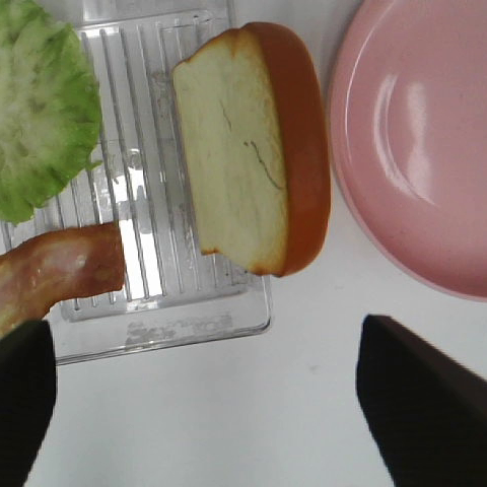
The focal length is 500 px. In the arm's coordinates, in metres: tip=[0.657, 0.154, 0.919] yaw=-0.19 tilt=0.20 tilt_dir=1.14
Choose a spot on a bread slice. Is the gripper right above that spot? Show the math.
Bread slice: at (249, 101)
Spot straight below the gripper: (184, 221)
Offset right in the picture ≈ 0.020 m
Offset up in the picture ≈ 0.065 m
Picture right, in the arm's axes = (cos(yaw), sin(yaw)) = (cos(-0.19), sin(-0.19)) = (0.982, -0.189)
Picture up, in the arm's axes = (-sin(yaw), cos(yaw)) = (0.189, 0.982)
Move = offset right × picture right + offset up × picture up = 0.020 × (0.982, -0.189) + 0.065 × (0.189, 0.982) = (0.032, 0.060) m
Target = tip + move = (0.657, 0.154) + (0.032, 0.060) = (0.689, 0.214) m
Distance to move = √(0.032² + 0.060²) = 0.068 m
Lined up (within 0.02 m)? 0.068 ≥ 0.02, so no
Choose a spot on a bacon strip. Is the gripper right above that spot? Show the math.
Bacon strip: at (11, 288)
Spot straight below the gripper: (184, 221)
Offset right in the picture ≈ -0.087 m
Offset up in the picture ≈ -0.025 m
Picture right, in the arm's axes = (cos(yaw), sin(yaw)) = (cos(-0.19), sin(-0.19)) = (0.982, -0.189)
Picture up, in the arm's axes = (-sin(yaw), cos(yaw)) = (0.189, 0.982)
Move = offset right × picture right + offset up × picture up = -0.087 × (0.982, -0.189) + (-0.025) × (0.189, 0.982) = (-0.090, -0.008) m
Target = tip + move = (0.657, 0.154) + (-0.090, -0.008) = (0.567, 0.146) m
Distance to move = √((-0.090)² + (-0.008)²) = 0.090 m
Lined up (within 0.02 m)? 0.090 ≥ 0.02, so no
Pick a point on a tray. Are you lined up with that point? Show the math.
Tray: at (183, 296)
Spot straight below the gripper: (184, 221)
Offset right in the picture ≈ 0.000 m
Offset up in the picture ≈ -0.048 m
Picture right, in the arm's axes = (cos(yaw), sin(yaw)) = (cos(-0.19), sin(-0.19)) = (0.982, -0.189)
Picture up, in the arm's axes = (-sin(yaw), cos(yaw)) = (0.189, 0.982)
Move = offset right × picture right + offset up × picture up = 0.000 × (0.982, -0.189) + (-0.048) × (0.189, 0.982) = (-0.009, -0.047) m
Target = tip + move = (0.657, 0.154) + (-0.009, -0.047) = (0.648, 0.107) m
Distance to move = √((-0.009)² + (-0.047)²) = 0.048 m
Lined up (within 0.02 m)? 0.048 ≥ 0.02, so no
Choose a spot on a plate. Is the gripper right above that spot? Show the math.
Plate: at (431, 106)
Spot straight below the gripper: (184, 221)
Offset right in the picture ≈ 0.145 m
Offset up in the picture ≈ 0.073 m
Picture right, in the arm's axes = (cos(yaw), sin(yaw)) = (cos(-0.19), sin(-0.19)) = (0.982, -0.189)
Picture up, in the arm's axes = (-sin(yaw), cos(yaw)) = (0.189, 0.982)
Move = offset right × picture right + offset up × picture up = 0.145 × (0.982, -0.189) + 0.073 × (0.189, 0.982) = (0.156, 0.044) m
Target = tip + move = (0.657, 0.154) + (0.156, 0.044) = (0.813, 0.198) m
Distance to move = √(0.156² + 0.044²) = 0.162 m
Lined up (within 0.02 m)? 0.162 ≥ 0.02, so no
